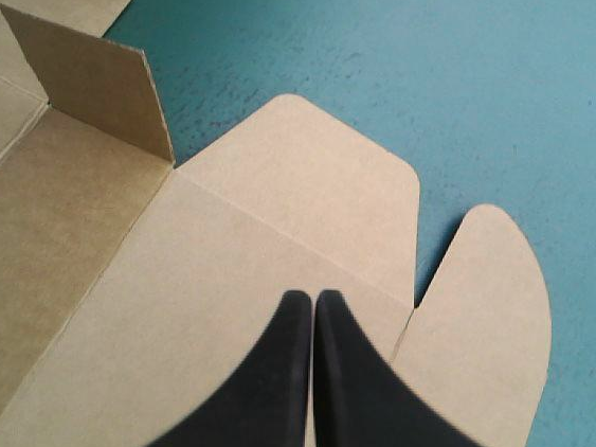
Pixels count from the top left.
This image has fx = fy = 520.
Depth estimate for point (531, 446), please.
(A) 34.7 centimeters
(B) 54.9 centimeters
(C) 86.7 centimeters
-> (A) 34.7 centimeters
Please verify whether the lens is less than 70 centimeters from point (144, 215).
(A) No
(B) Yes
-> (B) Yes
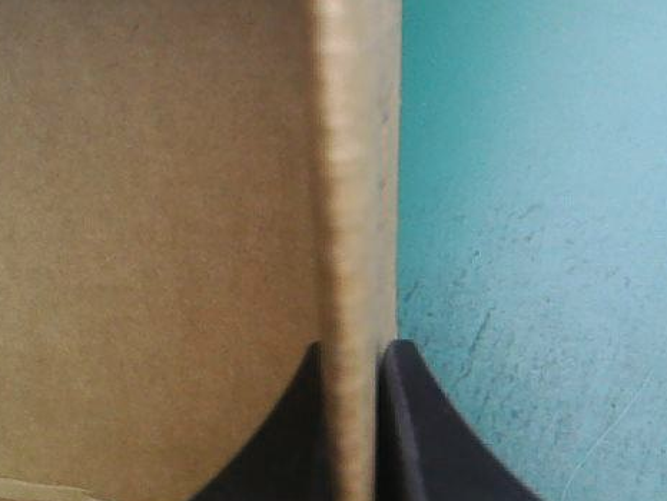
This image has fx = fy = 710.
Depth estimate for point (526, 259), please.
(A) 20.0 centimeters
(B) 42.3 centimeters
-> (B) 42.3 centimeters
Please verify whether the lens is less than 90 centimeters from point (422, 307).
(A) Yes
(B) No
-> (A) Yes
